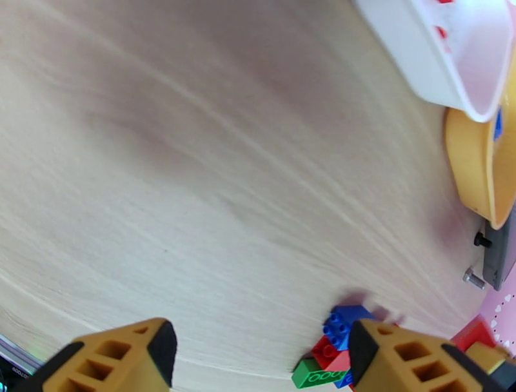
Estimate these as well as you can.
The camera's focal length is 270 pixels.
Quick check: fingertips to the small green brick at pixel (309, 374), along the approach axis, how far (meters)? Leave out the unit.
0.068

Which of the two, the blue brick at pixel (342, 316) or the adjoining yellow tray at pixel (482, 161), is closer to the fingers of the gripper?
blue brick

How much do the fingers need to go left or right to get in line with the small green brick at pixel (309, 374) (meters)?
0.049 right

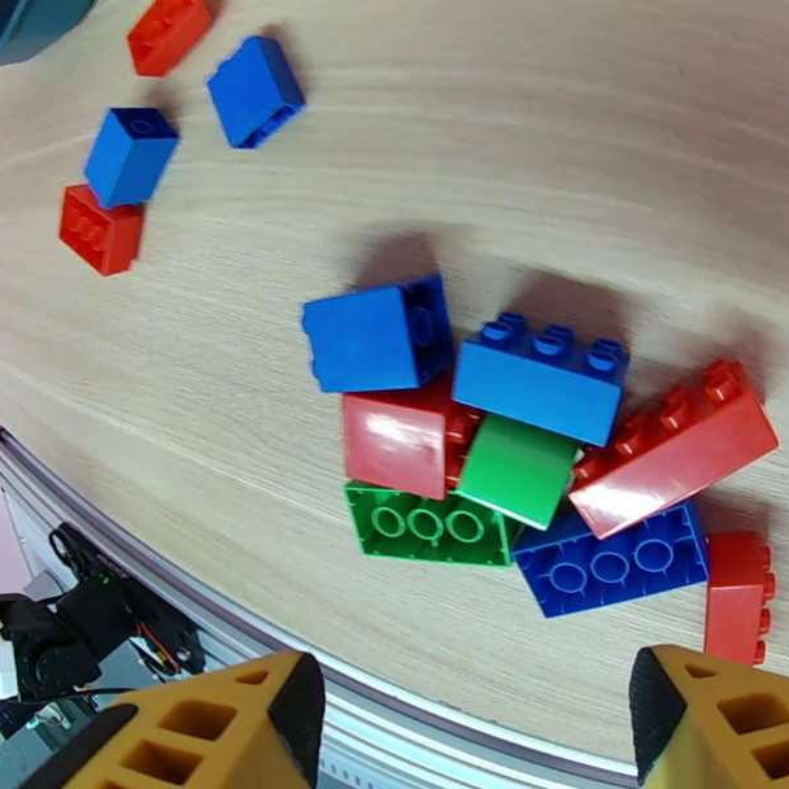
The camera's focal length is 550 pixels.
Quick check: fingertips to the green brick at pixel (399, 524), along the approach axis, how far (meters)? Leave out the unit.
0.108

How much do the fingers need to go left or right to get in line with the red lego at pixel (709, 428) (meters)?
0.063 right

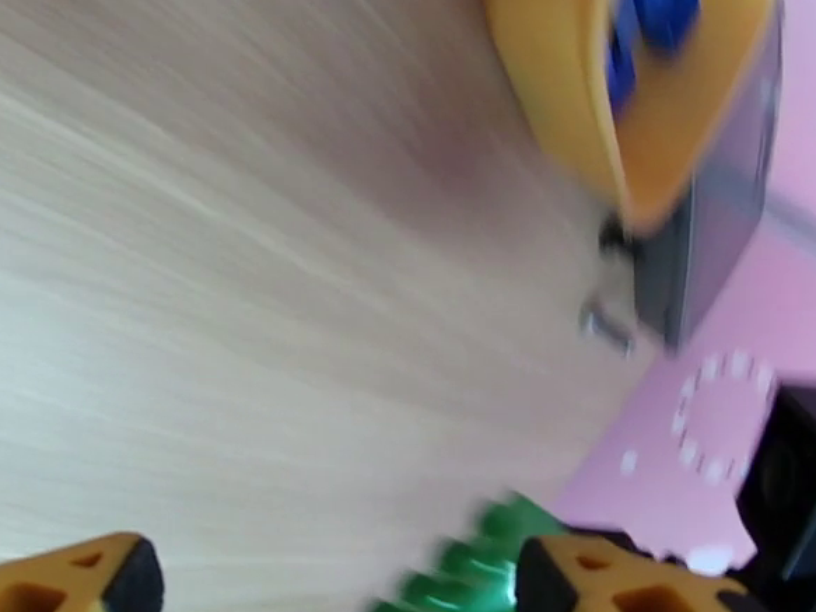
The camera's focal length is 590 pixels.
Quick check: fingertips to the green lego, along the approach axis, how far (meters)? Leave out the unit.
0.014

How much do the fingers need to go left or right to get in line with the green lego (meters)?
0.028 right

